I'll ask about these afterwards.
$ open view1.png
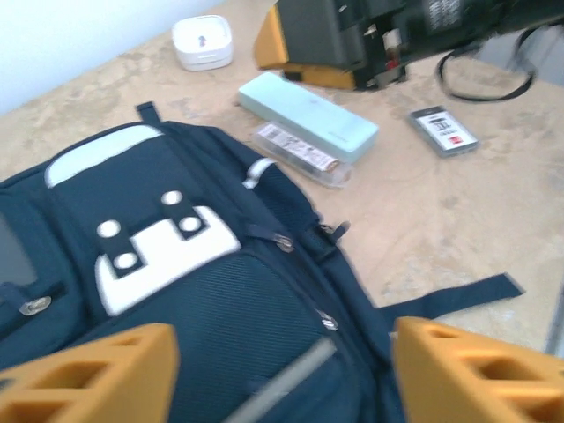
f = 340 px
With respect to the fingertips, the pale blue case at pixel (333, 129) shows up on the right side of the frame.
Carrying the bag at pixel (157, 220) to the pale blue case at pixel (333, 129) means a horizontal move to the right in the frame.
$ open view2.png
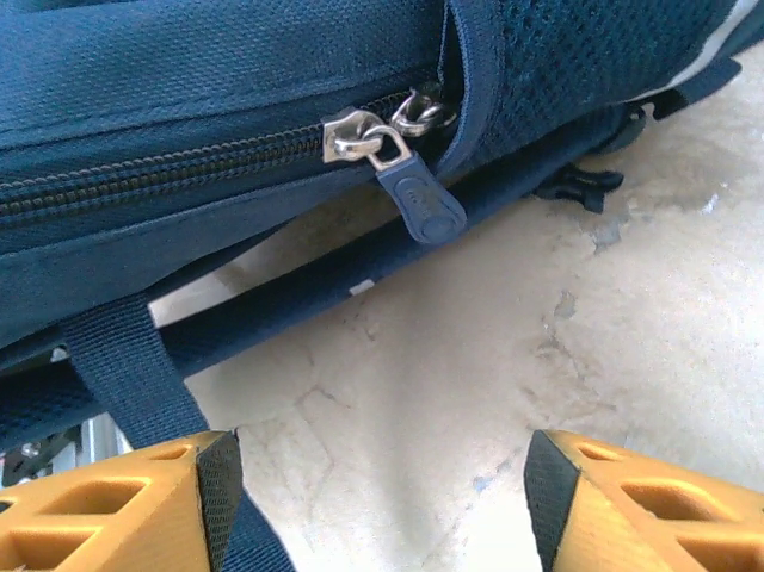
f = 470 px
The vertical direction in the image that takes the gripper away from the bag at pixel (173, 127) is down.
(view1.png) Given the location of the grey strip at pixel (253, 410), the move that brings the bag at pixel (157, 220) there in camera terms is 91 mm to the right, 113 mm down and 93 mm back.
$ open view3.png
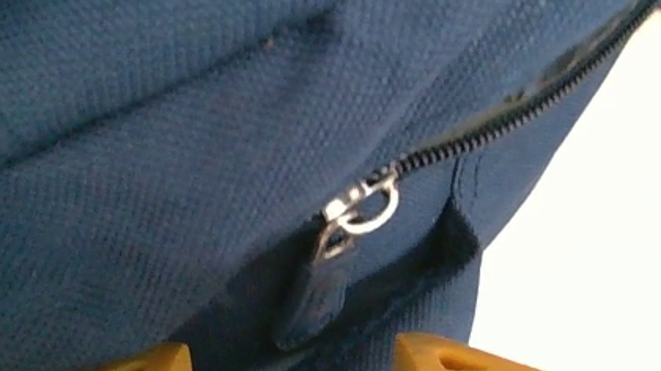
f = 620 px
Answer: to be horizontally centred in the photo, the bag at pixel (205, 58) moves right.
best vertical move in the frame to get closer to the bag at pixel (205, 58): up
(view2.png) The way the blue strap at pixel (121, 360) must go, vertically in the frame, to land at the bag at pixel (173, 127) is up.
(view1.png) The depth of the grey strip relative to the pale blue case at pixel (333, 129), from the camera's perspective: closer.
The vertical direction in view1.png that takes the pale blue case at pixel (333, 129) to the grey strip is down.
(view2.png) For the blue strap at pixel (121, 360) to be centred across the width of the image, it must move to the right.
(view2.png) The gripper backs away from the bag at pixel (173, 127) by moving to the right.
